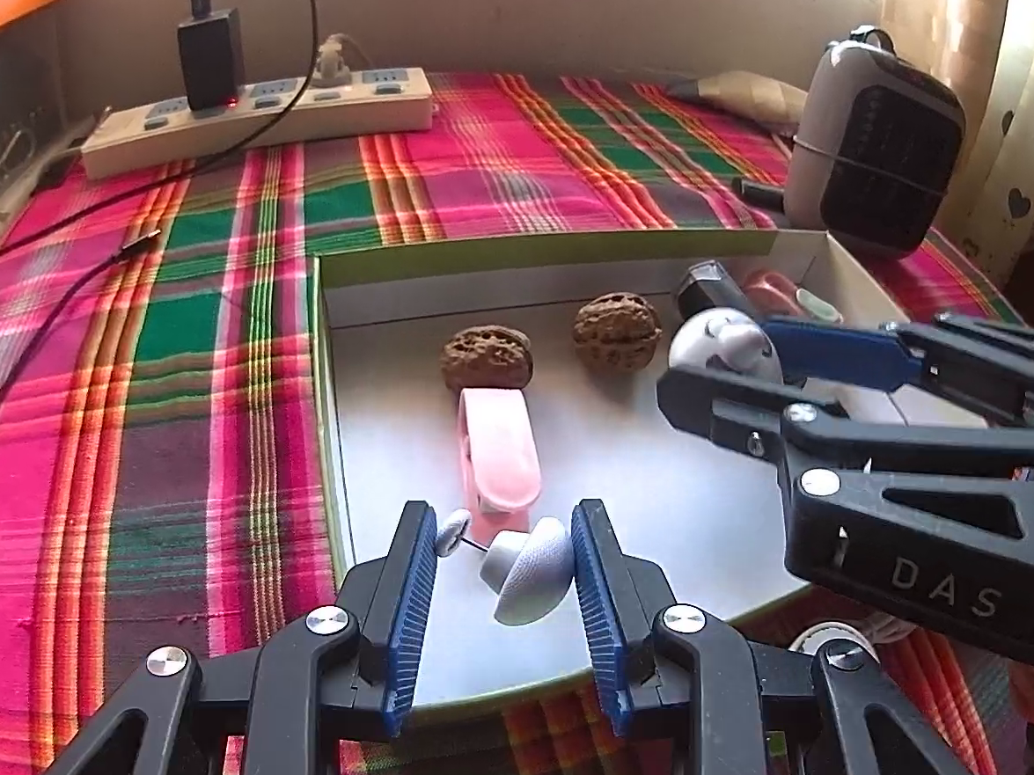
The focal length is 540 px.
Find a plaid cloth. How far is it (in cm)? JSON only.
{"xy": [137, 504], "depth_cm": 14.5}
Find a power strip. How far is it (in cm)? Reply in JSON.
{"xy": [381, 99], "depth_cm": 31.6}
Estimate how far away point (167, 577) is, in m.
0.131
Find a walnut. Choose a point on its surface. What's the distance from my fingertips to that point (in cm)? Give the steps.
Where the fingertips would meet: at (500, 519), depth ≈ 13.1 cm
Walnut: at (616, 330), depth ≈ 18.3 cm
Forward = object depth - fingertip depth = 18.3 - 13.1 = 5.2 cm
Right of the fingertips ≈ 4.0 cm
Down from the fingertips ≈ -5.1 cm
Total distance = sqrt(forward^2 + right^2 + down^2) = sqrt(5.2^2 + 4.0^2 + (-5.1)^2) = 8.3 cm
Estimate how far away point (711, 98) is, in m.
0.444
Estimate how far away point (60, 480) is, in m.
0.143
